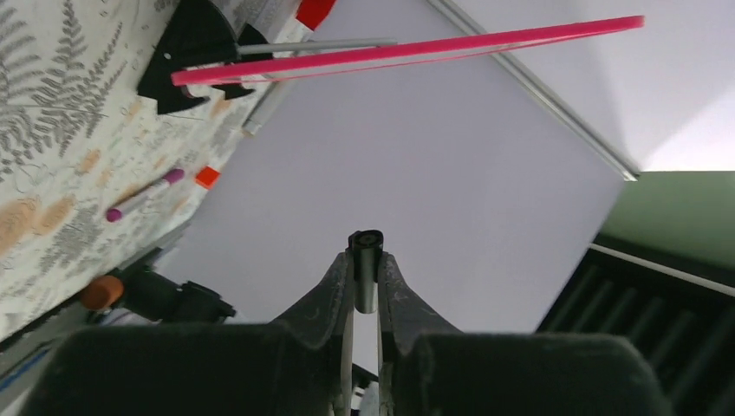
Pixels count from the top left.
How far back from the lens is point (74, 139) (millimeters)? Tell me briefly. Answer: Looks like 194 mm.
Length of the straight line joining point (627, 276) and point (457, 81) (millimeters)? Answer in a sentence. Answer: The distance is about 1719 mm.
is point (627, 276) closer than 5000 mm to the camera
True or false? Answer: True
